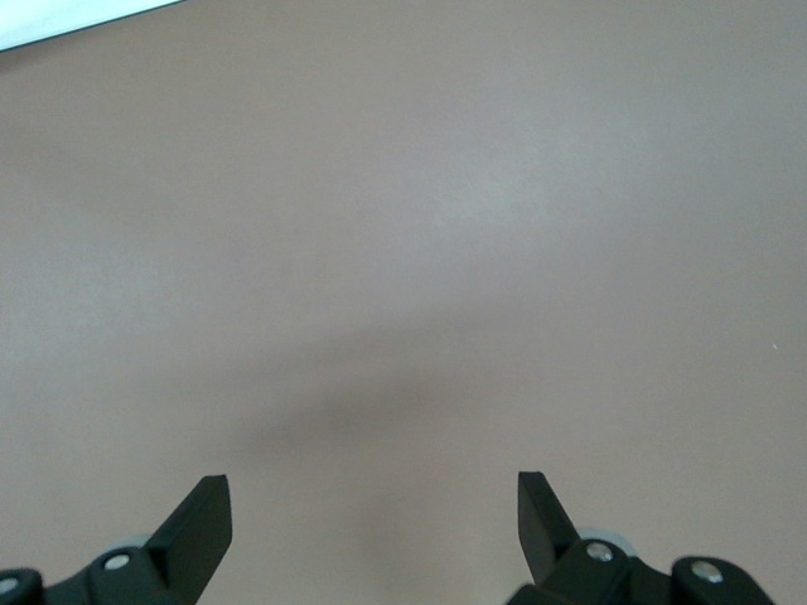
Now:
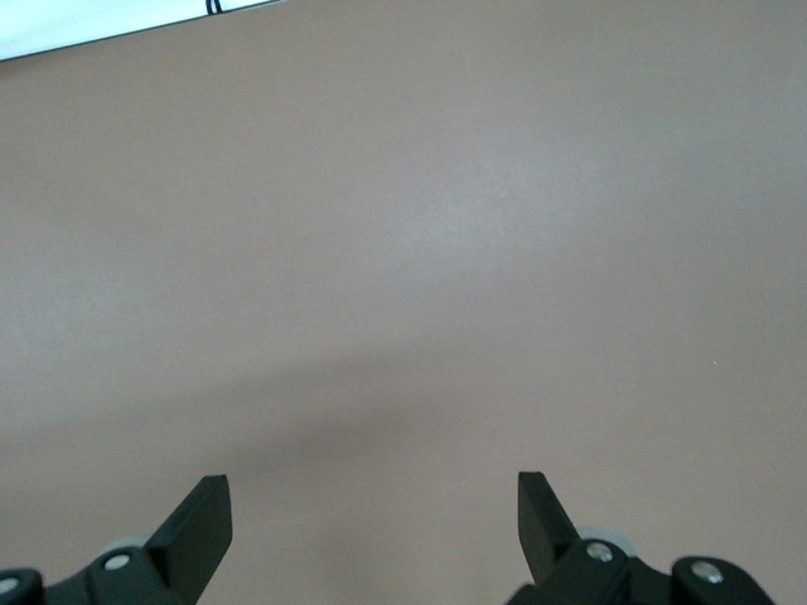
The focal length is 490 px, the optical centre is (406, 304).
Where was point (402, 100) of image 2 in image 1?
[435, 70]
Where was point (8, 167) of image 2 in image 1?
[36, 154]
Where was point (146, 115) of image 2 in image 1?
[170, 95]
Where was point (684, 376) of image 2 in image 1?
[741, 361]
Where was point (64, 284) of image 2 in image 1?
[96, 272]
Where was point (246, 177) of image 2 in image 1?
[273, 157]
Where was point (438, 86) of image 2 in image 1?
[473, 53]
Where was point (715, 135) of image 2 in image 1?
[784, 96]
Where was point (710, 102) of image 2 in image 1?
[780, 58]
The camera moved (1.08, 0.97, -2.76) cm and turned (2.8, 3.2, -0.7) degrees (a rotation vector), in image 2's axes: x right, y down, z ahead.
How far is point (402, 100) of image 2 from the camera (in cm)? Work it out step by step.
Same point in image 1: (435, 70)
Lens distortion: small
Without the rotation = (435, 70) rotated by (-2.8, -3.2, 0.7) degrees = (410, 99)
Parallax in x = 410 - 402 = 8 px, too small to triangulate
Estimated depth: about 63.4 cm
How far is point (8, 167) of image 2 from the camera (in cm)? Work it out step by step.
Same point in image 1: (36, 154)
Lens distortion: small
Without the rotation = (36, 154) rotated by (-2.8, -3.2, 0.7) degrees = (-1, 169)
Parallax in x = -1 - 8 = -9 px, too small to triangulate
Estimated depth: about 65.0 cm
